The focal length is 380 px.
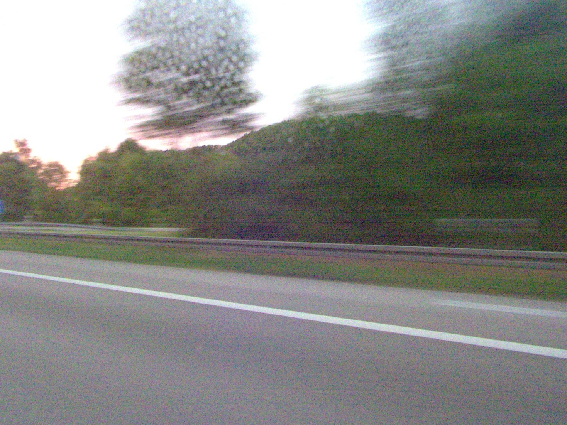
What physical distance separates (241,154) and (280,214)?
4.36 metres

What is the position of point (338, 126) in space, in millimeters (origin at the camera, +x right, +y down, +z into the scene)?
(1850, -2825, 13103)

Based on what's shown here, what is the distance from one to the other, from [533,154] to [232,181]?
35.0 ft

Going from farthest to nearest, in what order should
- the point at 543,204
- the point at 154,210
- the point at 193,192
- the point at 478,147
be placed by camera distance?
the point at 154,210
the point at 193,192
the point at 478,147
the point at 543,204

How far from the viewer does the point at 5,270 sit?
31.9 feet

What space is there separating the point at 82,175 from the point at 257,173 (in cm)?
4688

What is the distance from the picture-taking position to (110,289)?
7432 mm

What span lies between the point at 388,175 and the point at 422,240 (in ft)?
8.24

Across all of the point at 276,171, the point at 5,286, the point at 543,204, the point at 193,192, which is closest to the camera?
the point at 5,286

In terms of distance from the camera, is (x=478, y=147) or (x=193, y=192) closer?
(x=478, y=147)

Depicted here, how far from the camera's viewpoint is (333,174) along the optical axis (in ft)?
44.0

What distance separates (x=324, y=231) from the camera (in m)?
13.3

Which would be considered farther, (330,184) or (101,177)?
(101,177)

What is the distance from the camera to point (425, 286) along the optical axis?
310 inches

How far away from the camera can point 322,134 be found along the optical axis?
14109 mm

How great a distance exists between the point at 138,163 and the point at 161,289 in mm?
47601

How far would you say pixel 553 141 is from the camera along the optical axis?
11.1 metres

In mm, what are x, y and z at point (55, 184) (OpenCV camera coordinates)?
(-31333, -3688, 49919)

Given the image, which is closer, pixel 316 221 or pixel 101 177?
pixel 316 221

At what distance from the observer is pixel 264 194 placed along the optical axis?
14774mm

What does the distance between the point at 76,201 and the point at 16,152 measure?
23.8 m

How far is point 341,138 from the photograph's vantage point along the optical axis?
12992 mm

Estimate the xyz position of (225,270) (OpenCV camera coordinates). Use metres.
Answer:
(-1.60, 1.51, 10.18)
